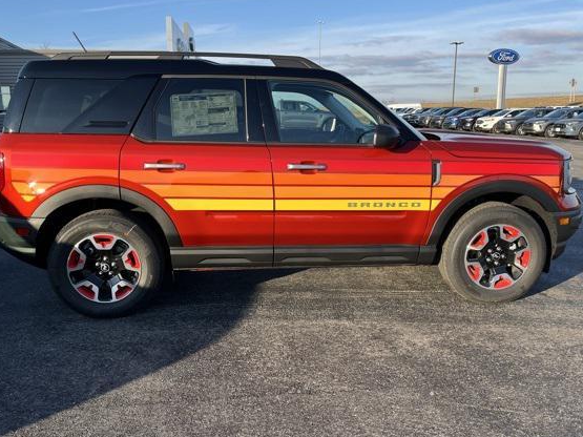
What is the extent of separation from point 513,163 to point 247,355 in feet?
8.34

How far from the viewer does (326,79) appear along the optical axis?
413 centimetres

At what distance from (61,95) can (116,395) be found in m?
2.23

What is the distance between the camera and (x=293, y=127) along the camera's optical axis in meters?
4.05

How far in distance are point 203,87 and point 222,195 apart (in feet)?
2.83

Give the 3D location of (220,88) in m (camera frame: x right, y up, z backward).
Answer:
(-0.55, 1.00, -4.03)

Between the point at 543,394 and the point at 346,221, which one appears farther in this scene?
the point at 346,221

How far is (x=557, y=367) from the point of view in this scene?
338 cm

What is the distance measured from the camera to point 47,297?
177 inches

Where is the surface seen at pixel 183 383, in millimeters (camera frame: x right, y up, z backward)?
(-641, -979, -3140)

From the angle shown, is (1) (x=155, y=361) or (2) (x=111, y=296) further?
(2) (x=111, y=296)

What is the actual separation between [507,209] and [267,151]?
1.99m

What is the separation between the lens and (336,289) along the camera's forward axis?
4726 millimetres

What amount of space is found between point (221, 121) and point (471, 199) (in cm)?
206

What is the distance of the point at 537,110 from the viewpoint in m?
32.9

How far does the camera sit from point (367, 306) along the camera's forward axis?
4.34 meters

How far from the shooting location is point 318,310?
4.24 meters

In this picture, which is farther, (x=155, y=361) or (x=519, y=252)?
(x=519, y=252)

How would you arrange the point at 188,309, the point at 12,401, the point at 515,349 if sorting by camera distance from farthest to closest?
1. the point at 188,309
2. the point at 515,349
3. the point at 12,401

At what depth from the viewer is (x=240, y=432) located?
269 centimetres

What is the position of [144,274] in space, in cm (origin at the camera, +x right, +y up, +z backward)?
(-111, -42, -399)

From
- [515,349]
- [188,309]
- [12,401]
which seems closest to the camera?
[12,401]

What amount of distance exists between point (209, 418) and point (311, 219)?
5.61 feet
